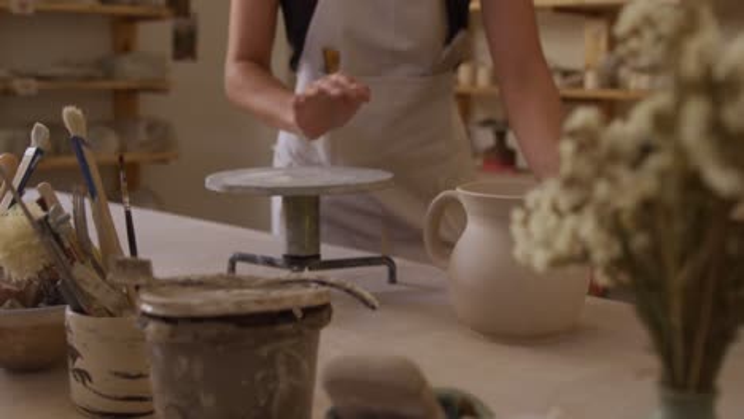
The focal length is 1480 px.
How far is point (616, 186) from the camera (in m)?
1.03
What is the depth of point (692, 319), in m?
1.06
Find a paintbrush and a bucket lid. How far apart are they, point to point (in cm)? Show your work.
Paintbrush: at (93, 184), depth ≈ 144.1 cm
Bucket lid: at (228, 297), depth ≈ 126.6 cm
Offset across the image ≈ 17.9 cm
Depth offset = 144.1 − 126.6 = 17.5 cm
Distance = √(offset across the image² + depth offset²) = √(17.9² + 17.5²) = 25.0 cm
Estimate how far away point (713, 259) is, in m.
1.04
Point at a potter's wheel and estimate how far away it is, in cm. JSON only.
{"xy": [302, 210], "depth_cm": 184.0}
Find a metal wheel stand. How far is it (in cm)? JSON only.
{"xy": [307, 245], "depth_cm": 185.6}
